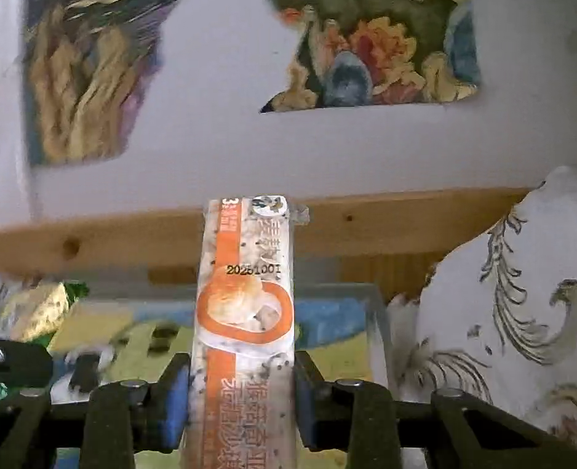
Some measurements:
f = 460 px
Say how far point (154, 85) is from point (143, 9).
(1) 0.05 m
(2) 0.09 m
2
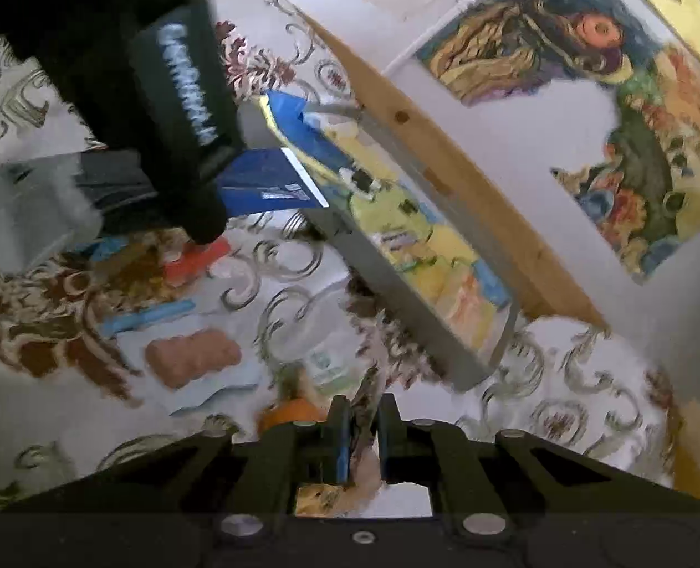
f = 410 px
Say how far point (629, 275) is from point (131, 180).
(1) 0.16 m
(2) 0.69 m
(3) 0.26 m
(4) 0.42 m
2
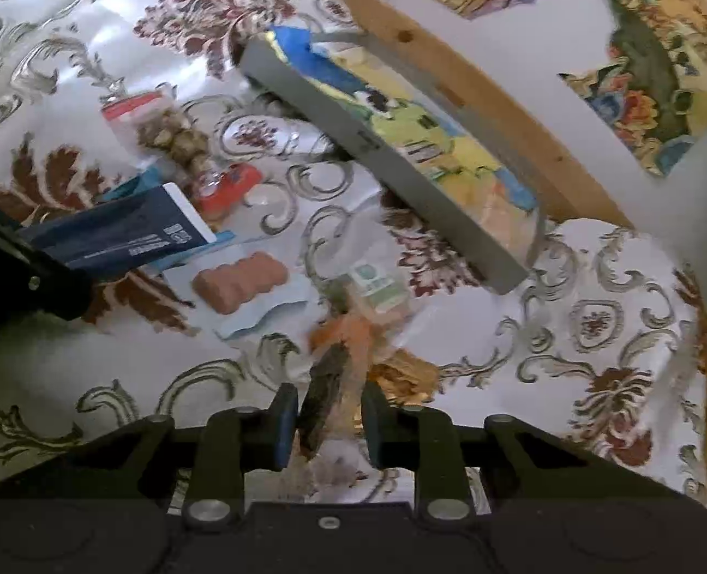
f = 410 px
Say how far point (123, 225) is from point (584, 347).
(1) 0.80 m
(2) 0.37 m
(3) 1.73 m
2
